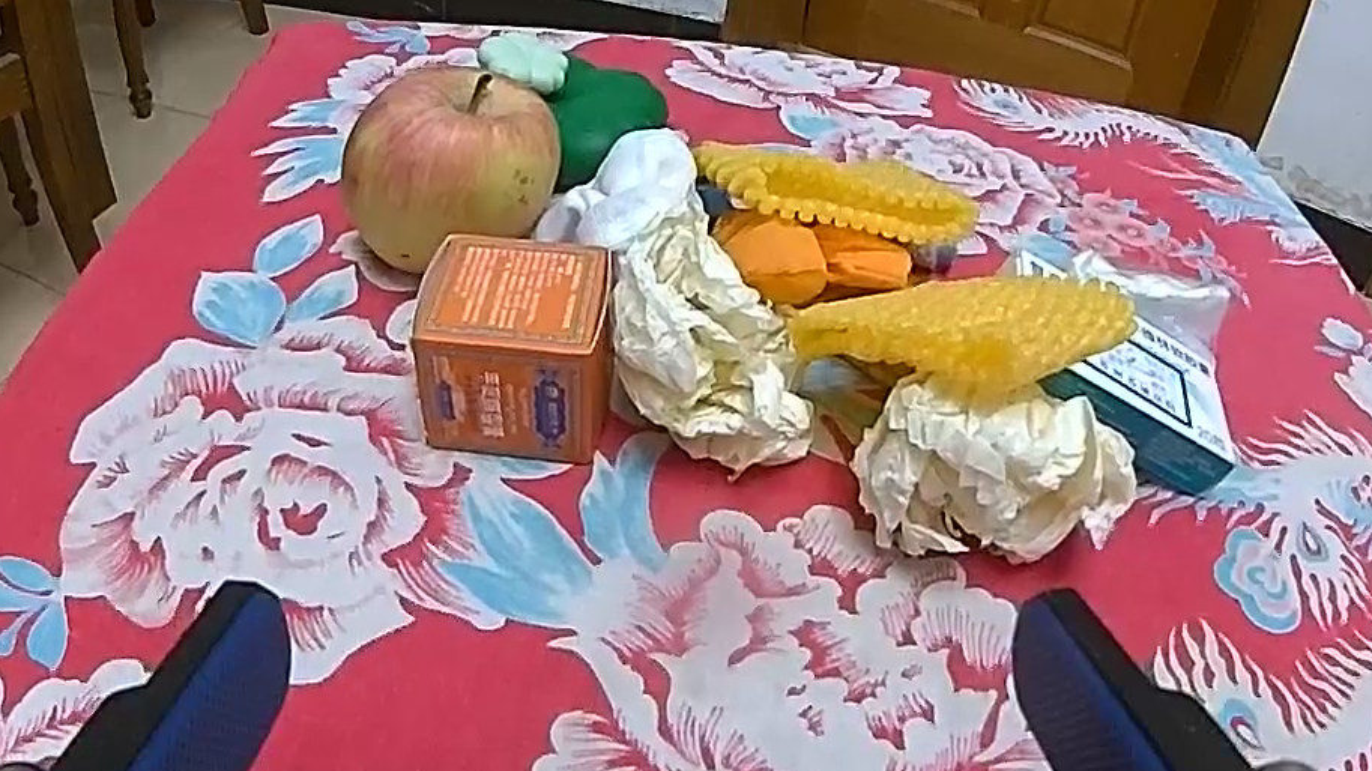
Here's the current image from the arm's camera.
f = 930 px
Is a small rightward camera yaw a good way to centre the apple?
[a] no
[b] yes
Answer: a
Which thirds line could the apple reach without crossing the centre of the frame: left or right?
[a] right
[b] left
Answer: b
